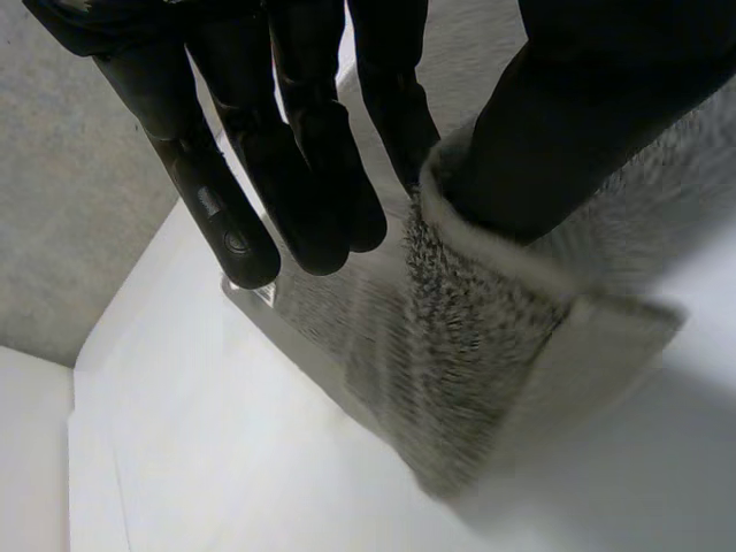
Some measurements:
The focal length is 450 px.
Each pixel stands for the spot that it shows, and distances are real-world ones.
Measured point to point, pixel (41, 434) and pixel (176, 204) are 35.5 cm apart.
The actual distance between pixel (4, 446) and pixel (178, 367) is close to 21.8 cm.
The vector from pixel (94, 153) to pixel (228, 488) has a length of 54.4 cm.
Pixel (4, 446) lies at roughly 45.2 cm from the camera.
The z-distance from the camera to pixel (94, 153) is 62.1 cm.
